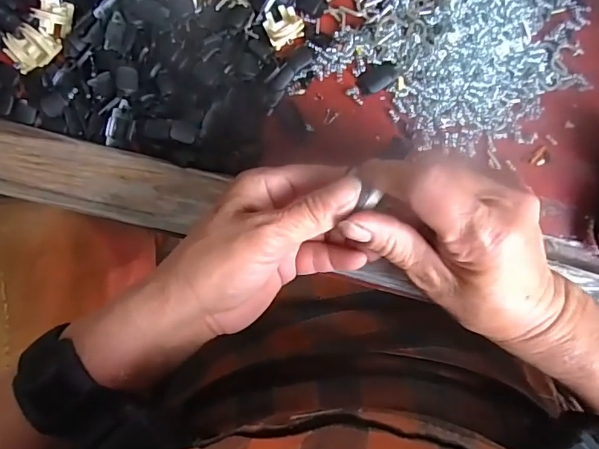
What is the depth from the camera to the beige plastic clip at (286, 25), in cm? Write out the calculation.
Opposite edges: (268, 39), (303, 19)
Real span across the view ≈ 2.5 cm
Span in pixels = √((303 - 268)² + (39 - 19)²) = 40 px
Focal length ≈ 470 px
Distance = focal length · real span / span in pixels = 470 · 2.5 / 40 = 29.4 cm
